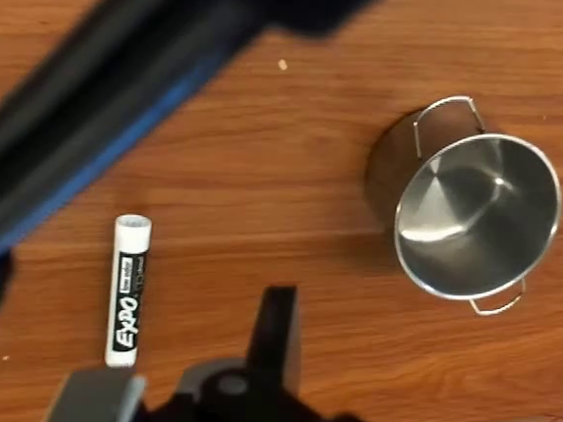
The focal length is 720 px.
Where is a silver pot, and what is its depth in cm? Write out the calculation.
Position in the image: (461, 185)
Edge pixels: (378, 142), (537, 261)
Size in the image = √((537 − 378)² + (261 − 142)²) = 199 px
Physical size ≈ 11.4 cm
Depth = focal length × physical size ÷ size in the image = 720 × 11.4 ÷ 199 = 41.2 cm
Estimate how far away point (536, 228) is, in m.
0.414
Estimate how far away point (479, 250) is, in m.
0.437
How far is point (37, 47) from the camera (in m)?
0.340
